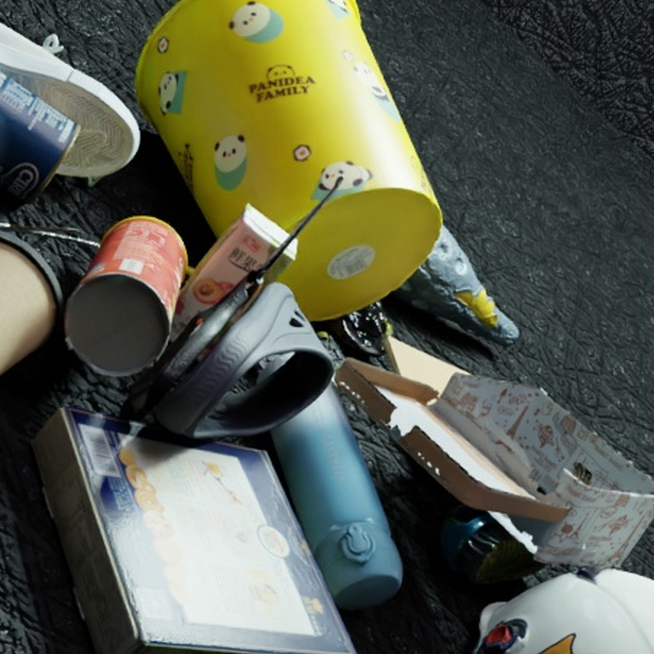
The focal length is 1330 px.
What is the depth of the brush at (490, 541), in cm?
112.9
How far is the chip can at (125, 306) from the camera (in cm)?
94.2
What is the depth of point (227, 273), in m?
1.02
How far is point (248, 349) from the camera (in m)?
0.90
